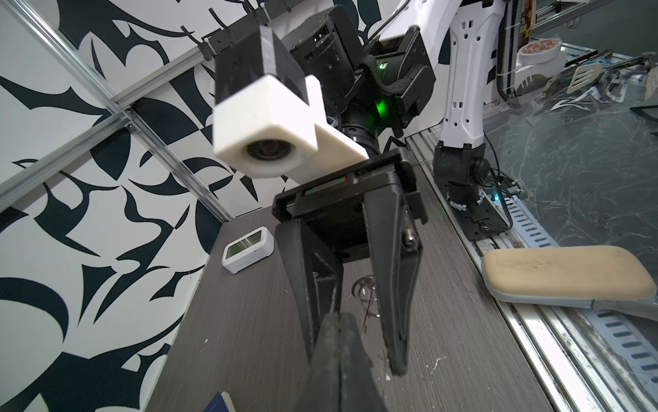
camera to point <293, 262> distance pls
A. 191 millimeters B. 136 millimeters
B.
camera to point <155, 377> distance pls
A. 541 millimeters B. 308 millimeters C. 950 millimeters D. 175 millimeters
A.
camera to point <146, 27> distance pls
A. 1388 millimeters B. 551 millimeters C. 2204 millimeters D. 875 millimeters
B.
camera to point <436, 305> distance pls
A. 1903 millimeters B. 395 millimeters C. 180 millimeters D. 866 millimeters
B.
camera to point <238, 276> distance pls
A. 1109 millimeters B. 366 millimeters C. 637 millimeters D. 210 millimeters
C.
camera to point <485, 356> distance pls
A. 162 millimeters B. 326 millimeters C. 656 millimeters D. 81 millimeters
B.
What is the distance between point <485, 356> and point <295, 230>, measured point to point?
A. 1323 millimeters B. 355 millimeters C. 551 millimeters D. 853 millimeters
B.
